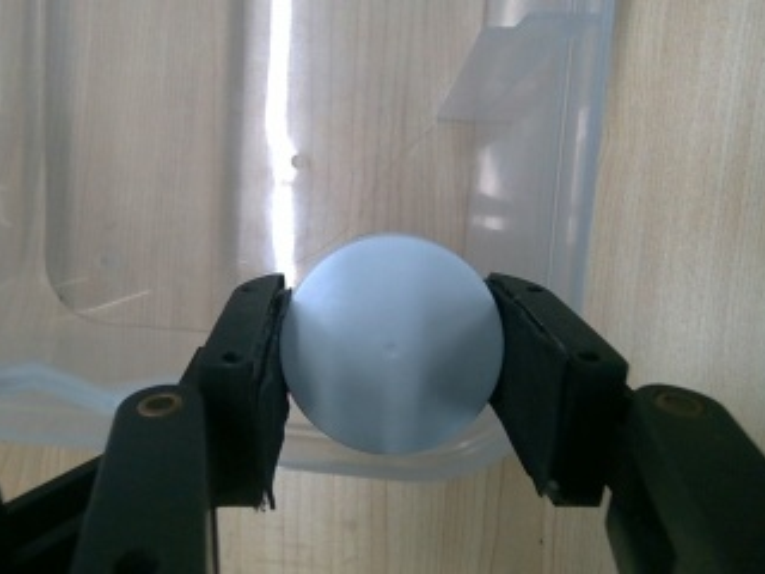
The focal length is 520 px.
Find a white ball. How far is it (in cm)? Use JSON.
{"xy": [390, 336], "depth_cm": 9.0}
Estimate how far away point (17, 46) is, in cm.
21.1
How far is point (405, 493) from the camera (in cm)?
22.0
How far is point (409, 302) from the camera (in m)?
0.090
